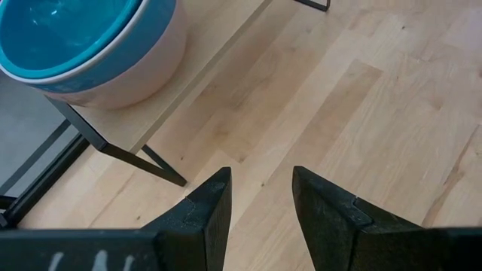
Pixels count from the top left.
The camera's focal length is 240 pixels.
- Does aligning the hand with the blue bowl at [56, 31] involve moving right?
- No.
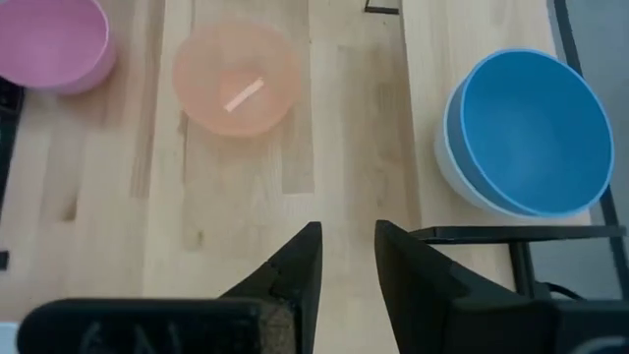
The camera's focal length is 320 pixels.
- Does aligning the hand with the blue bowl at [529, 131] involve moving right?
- Yes.
